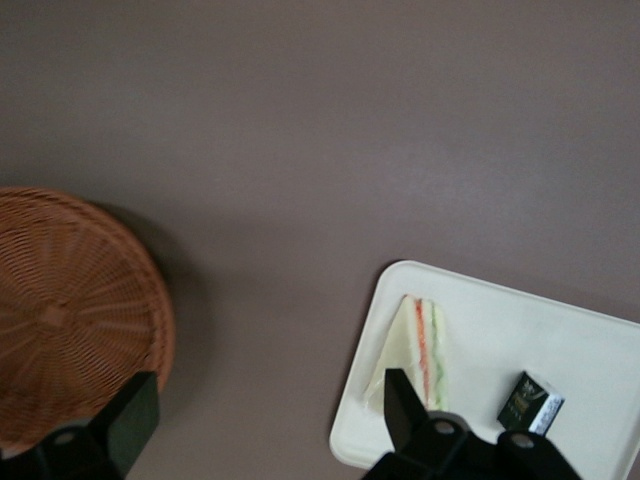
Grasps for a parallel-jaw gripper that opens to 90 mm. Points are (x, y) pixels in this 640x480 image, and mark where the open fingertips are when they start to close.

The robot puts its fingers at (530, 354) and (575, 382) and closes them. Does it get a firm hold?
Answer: No

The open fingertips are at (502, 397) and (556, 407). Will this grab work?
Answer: Yes

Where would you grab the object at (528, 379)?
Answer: [[509, 433], [534, 368]]

